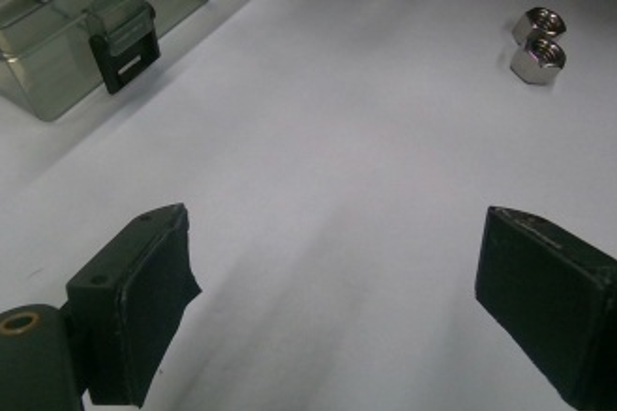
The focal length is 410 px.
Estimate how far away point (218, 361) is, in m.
0.12
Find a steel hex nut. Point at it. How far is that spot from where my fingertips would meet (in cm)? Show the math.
Where the fingertips would meet: at (328, 232), depth ~ 11.2 cm
Steel hex nut: at (539, 59), depth ~ 19.6 cm
Forward = object depth - fingertip depth = 19.6 - 11.2 = 8.4 cm
Right of the fingertips ~ 11.0 cm
Down from the fingertips ~ -8.3 cm
Total distance = sqrt(forward**2 + right**2 + down**2) = sqrt(8.4**2 + 11.0**2 + (-8.3)**2) = 16.1 cm
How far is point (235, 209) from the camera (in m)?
0.15
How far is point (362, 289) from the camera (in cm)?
14.1
